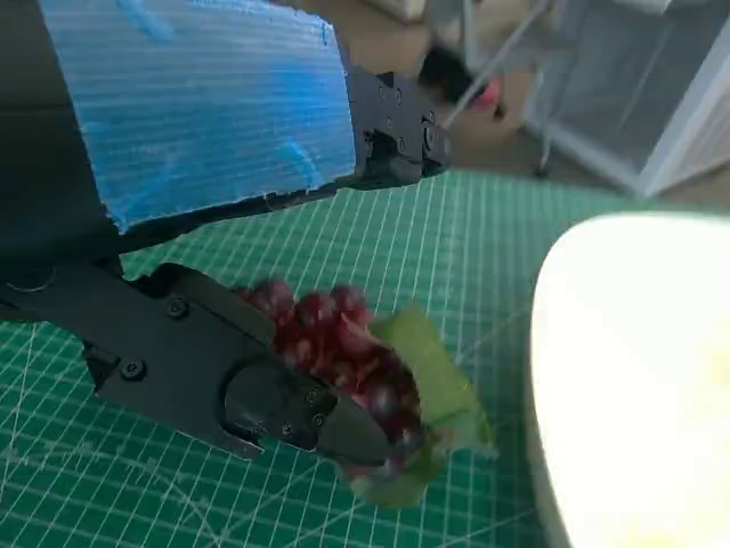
farther target (the spot at pixel <46, 353>, the spot at pixel <540, 413>): The spot at pixel <46, 353>.
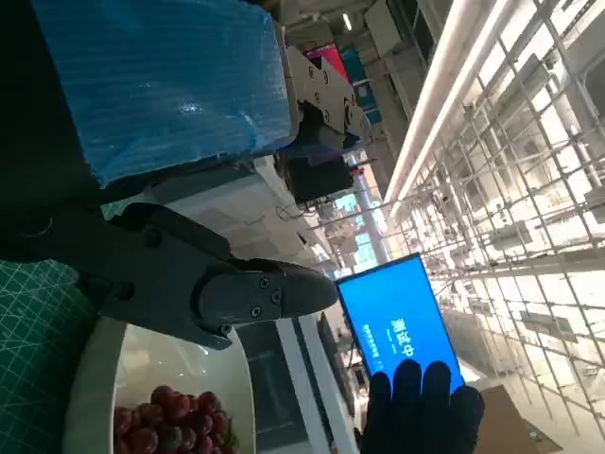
farther target (the spot at pixel <101, 396>, the spot at pixel <352, 330>): The spot at pixel <352, 330>.
